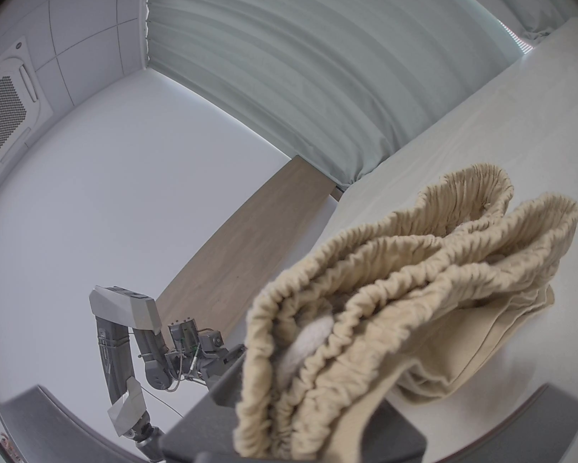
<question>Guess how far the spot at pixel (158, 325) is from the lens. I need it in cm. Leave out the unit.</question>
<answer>30</answer>
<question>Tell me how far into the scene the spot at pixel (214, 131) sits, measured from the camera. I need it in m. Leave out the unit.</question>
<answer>1.29</answer>
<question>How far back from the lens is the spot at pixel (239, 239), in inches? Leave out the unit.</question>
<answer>40</answer>
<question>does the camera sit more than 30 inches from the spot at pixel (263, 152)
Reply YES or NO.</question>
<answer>YES</answer>
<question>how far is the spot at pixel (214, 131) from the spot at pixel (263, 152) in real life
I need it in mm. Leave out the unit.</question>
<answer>424</answer>
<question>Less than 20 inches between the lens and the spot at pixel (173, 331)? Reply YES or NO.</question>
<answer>YES</answer>
